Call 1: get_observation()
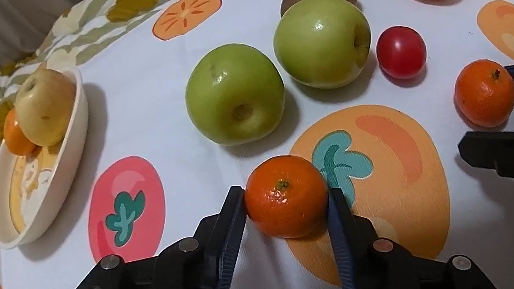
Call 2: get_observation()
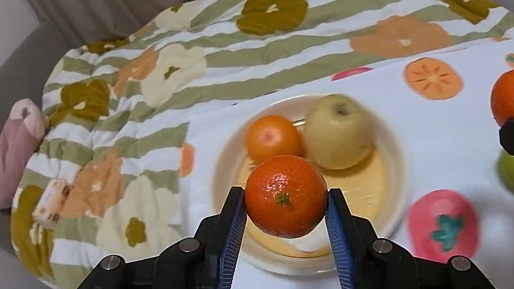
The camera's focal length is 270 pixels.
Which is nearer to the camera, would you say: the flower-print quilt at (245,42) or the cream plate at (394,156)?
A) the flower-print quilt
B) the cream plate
B
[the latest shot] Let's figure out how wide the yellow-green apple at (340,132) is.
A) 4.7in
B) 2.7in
B
